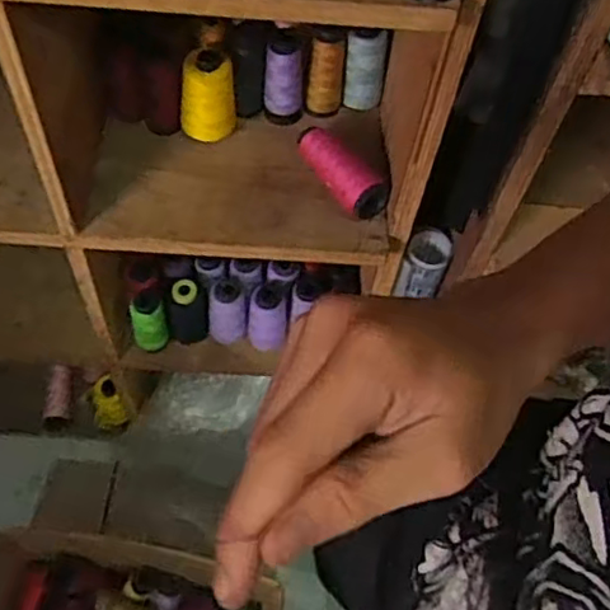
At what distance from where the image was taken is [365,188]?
752 mm

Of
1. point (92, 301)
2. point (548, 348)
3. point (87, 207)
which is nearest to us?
point (548, 348)

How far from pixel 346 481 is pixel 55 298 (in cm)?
91.2

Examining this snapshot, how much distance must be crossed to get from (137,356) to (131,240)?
1.010ft

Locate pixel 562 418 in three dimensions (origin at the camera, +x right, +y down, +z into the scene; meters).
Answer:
(0.118, 0.051, 0.353)

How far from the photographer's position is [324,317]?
24.3cm

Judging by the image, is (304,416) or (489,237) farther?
(489,237)

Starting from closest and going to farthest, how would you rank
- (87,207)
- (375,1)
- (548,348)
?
1. (548,348)
2. (375,1)
3. (87,207)

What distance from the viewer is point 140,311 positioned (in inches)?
37.45

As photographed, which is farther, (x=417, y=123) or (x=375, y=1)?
(x=417, y=123)

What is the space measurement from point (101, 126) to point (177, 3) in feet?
1.04

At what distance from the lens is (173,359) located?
1.04m

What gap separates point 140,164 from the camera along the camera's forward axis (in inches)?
31.42

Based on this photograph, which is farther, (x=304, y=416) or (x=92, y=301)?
(x=92, y=301)

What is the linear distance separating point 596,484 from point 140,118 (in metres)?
0.65

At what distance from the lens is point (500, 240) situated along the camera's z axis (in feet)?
2.61

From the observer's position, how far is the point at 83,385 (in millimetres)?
1258

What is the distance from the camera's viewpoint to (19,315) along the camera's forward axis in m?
1.04

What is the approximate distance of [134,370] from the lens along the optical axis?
1068 millimetres

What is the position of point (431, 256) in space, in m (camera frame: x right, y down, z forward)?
(0.148, -0.059, 0.869)

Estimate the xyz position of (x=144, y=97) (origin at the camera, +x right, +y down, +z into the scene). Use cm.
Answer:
(-17.5, -22.6, 78.2)

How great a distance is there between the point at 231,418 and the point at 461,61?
0.70 meters

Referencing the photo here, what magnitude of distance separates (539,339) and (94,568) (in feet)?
2.94
